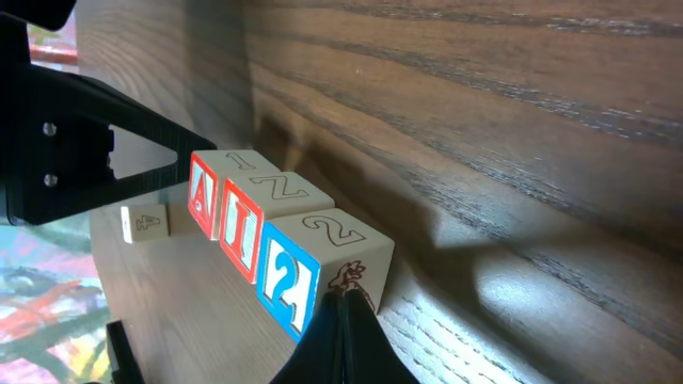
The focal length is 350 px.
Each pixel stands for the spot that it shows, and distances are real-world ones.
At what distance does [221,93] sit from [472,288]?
6.43 inches

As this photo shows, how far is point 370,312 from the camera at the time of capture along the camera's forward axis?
78 millimetres

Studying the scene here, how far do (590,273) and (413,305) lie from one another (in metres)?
0.05

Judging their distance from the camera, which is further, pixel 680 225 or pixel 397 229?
pixel 397 229

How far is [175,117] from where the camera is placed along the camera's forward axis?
0.25m

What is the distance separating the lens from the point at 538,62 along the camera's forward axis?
0.07m

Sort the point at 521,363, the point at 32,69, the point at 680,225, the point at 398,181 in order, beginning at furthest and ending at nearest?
the point at 32,69 → the point at 398,181 → the point at 521,363 → the point at 680,225

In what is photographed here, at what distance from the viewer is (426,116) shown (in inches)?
3.76

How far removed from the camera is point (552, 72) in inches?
2.82

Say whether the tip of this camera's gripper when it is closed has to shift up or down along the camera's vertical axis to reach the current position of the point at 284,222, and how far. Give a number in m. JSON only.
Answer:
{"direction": "up", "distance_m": 0.025}

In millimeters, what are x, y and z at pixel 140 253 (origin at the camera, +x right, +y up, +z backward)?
(-226, -72, -393)

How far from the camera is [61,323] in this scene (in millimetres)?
1072

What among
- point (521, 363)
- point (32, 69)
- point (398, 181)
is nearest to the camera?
point (521, 363)

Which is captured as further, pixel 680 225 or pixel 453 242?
pixel 453 242

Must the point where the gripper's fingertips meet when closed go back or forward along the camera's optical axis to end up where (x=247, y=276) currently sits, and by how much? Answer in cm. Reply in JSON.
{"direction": "forward", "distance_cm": 2.5}

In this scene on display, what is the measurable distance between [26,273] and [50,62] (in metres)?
0.60

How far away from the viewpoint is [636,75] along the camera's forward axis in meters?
0.06

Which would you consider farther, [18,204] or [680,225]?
[18,204]

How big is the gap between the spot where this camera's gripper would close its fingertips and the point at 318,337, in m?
0.03

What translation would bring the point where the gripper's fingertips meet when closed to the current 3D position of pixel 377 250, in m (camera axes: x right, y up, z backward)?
(0.012, 0.017, -0.007)

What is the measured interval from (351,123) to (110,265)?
0.63 m

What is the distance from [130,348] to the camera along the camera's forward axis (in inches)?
20.24

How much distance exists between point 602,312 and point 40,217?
0.19 meters

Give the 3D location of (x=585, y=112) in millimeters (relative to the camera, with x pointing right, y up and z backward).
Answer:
(49, 15, -68)

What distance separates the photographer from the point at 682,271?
6.0 cm

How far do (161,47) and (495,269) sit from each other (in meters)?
0.28

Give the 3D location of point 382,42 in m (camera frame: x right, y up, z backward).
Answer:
(0.013, 0.045, -0.105)
